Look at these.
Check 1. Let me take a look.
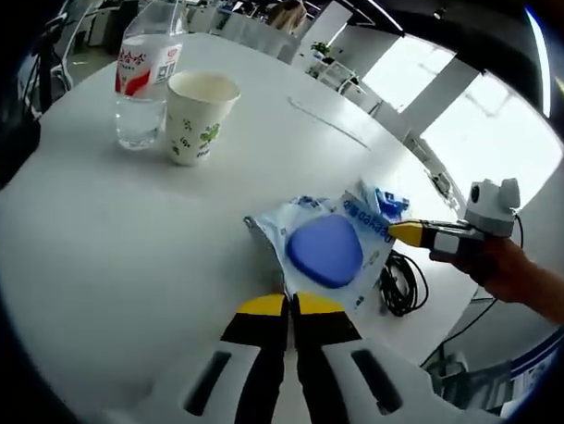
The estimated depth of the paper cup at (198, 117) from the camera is 130mm.
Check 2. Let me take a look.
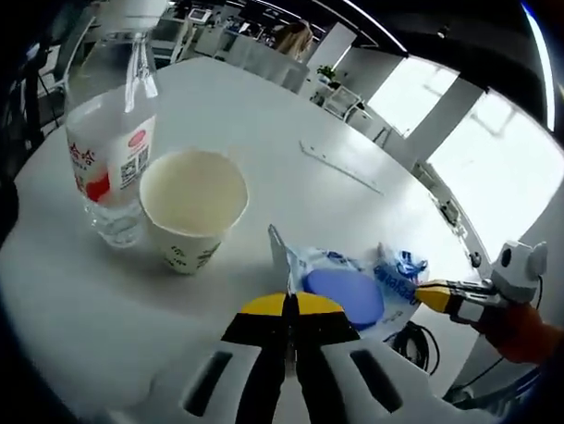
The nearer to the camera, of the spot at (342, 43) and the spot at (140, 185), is the spot at (140, 185).
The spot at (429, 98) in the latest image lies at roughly 2211mm from the camera.
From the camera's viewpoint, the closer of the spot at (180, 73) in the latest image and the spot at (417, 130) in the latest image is the spot at (180, 73) in the latest image.
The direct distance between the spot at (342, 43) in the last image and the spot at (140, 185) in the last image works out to 6032mm.
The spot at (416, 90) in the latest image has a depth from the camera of 2476mm.
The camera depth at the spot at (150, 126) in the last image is 81mm.
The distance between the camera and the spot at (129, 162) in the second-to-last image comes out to 142mm.
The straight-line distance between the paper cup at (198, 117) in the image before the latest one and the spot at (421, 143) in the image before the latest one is 3024mm.
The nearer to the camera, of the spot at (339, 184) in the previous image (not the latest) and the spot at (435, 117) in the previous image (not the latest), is the spot at (339, 184) in the previous image (not the latest).
